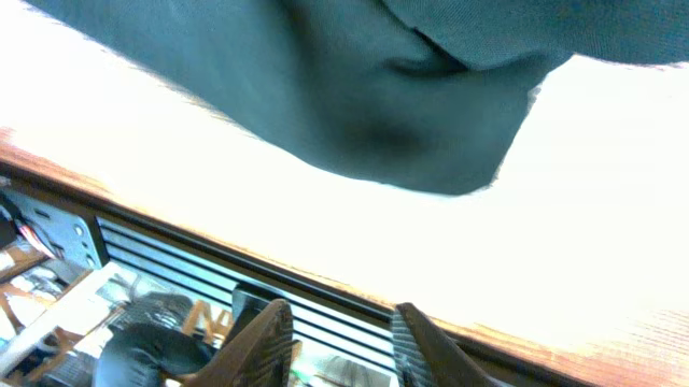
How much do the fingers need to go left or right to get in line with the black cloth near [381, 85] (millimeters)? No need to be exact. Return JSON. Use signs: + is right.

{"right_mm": 19}

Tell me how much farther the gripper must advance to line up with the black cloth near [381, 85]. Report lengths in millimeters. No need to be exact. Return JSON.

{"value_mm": 108}

